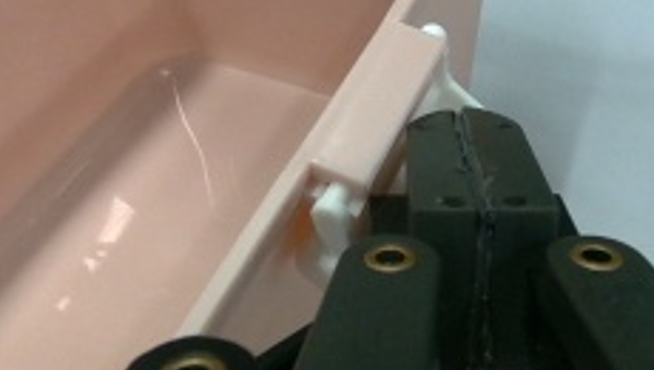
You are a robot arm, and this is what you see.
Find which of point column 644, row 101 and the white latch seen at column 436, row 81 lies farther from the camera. point column 644, row 101
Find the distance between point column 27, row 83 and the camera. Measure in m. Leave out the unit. 0.239
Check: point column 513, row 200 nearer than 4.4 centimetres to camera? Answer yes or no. No.
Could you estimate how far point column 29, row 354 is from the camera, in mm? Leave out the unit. 213
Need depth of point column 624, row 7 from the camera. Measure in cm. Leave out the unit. 29.3
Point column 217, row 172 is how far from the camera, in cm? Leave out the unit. 25.1
